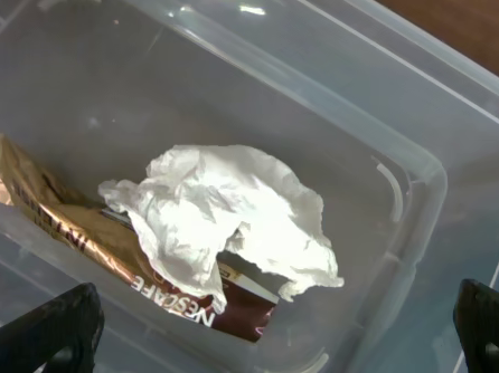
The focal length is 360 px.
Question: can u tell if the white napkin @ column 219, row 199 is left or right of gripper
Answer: left

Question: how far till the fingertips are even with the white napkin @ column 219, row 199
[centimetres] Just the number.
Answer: 7.8

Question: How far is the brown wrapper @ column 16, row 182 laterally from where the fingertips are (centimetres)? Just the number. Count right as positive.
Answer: -13.7

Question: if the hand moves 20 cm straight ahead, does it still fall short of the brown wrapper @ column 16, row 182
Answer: no

